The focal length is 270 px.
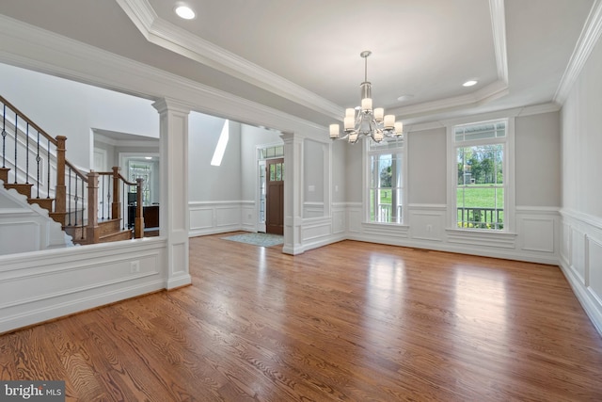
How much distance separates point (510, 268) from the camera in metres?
4.14

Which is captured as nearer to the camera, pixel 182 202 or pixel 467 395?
pixel 467 395

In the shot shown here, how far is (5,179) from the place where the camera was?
3.49m

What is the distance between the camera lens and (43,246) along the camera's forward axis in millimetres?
4016

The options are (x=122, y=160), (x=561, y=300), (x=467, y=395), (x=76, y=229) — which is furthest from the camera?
(x=122, y=160)

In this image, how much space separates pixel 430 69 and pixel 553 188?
300 centimetres

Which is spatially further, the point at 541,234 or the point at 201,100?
the point at 541,234

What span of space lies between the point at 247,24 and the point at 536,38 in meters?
2.67

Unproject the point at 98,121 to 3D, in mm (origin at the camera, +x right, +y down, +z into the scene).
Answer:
(-4334, -1689, 5738)

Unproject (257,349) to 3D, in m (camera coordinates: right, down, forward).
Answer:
(-0.32, 1.10, 1.99)

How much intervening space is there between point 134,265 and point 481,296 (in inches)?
154

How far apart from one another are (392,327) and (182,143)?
303 centimetres

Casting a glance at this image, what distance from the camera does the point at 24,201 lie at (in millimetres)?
3564

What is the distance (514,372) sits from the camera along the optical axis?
5.74 feet

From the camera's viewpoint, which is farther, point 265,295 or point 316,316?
point 265,295

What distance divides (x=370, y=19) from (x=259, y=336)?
115 inches

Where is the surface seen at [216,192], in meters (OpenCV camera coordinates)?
(-2.47, -0.25, 7.89)

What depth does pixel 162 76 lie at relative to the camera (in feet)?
10.0

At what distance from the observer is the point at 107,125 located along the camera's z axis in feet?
19.3

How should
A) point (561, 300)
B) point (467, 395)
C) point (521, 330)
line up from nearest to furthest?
1. point (467, 395)
2. point (521, 330)
3. point (561, 300)

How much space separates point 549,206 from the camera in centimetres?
438

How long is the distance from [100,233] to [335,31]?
424 centimetres

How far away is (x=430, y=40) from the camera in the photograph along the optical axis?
9.10ft
